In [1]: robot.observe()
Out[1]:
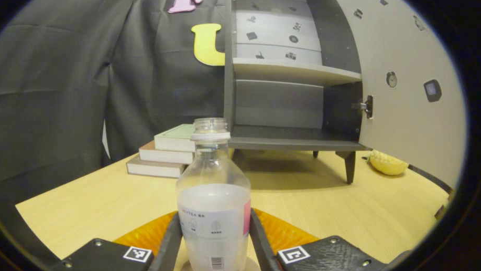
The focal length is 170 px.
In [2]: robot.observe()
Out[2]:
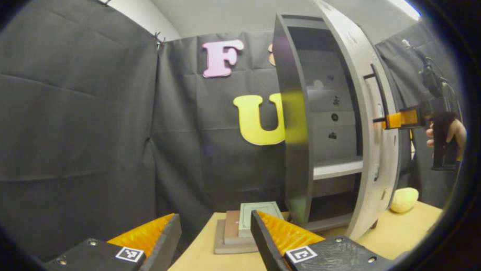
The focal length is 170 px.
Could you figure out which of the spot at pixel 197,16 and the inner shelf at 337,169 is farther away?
spot at pixel 197,16
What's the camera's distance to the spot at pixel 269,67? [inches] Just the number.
40.4
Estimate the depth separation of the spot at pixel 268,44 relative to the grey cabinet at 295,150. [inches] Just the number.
17.7
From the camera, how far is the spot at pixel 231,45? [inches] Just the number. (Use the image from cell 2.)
41.4
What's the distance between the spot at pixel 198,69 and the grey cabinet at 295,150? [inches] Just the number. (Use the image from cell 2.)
33.7
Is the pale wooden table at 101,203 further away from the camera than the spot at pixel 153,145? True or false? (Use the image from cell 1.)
false
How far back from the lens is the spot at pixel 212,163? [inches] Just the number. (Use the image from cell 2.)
38.0
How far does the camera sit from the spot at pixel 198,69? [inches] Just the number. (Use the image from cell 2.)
40.3
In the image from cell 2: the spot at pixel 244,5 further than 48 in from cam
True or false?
true
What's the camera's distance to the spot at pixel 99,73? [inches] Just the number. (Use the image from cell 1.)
25.6
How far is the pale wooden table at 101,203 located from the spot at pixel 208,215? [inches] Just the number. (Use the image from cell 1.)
13.9
